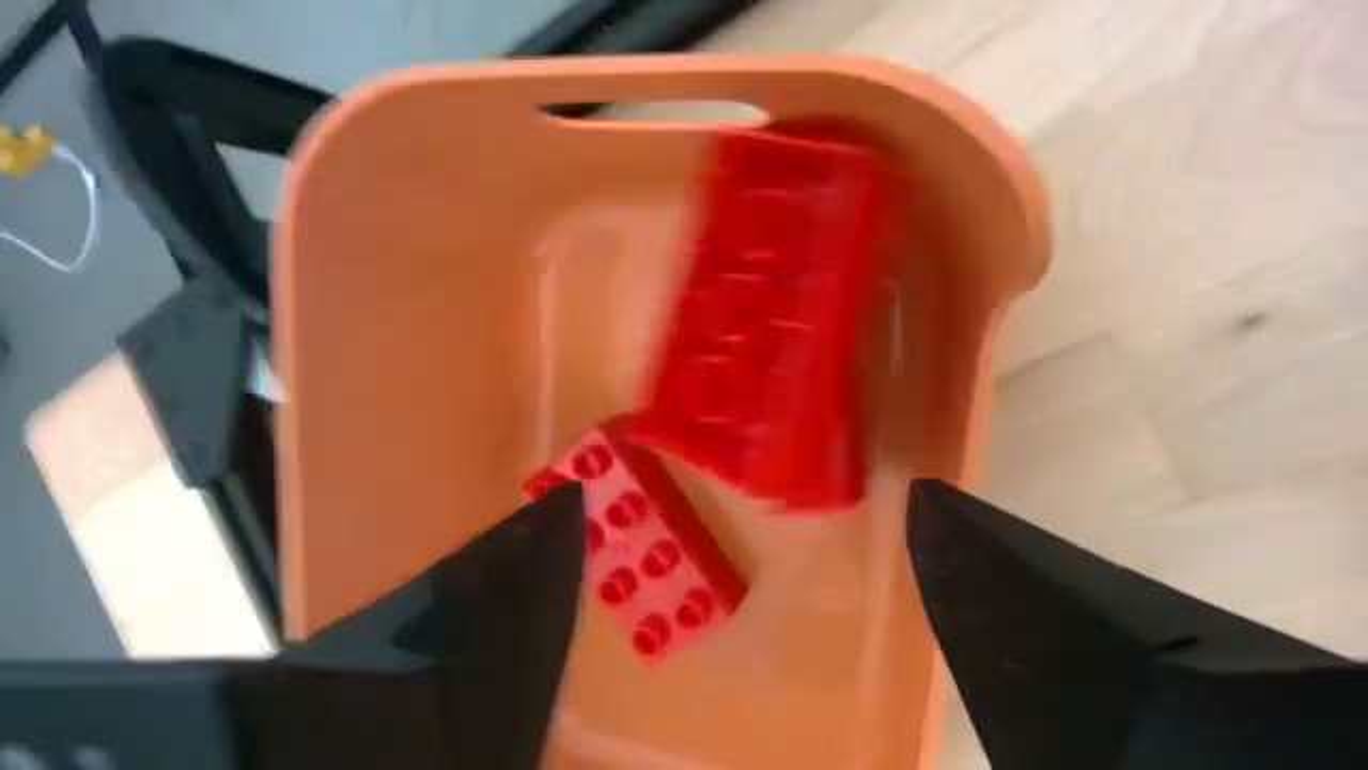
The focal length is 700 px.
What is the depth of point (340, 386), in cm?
14.9
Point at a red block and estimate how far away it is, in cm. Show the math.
Location: (663, 578)
Edges: (571, 449), (702, 635)
Span in pixels = sqrt((702 - 571)**2 + (635 - 449)**2) = 228 px
Actual span ~ 5.8 cm
Distance = focal length * actual span / span in pixels = 700 * 5.8 / 228 = 17.8 cm
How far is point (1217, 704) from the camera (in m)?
0.051
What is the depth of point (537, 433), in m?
0.201
